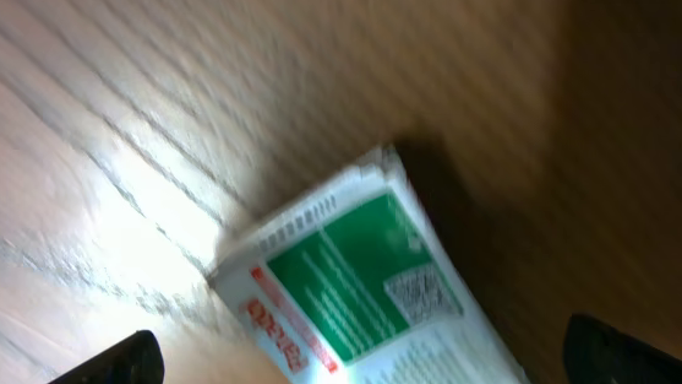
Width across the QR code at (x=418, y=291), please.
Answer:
1 centimeter or so.
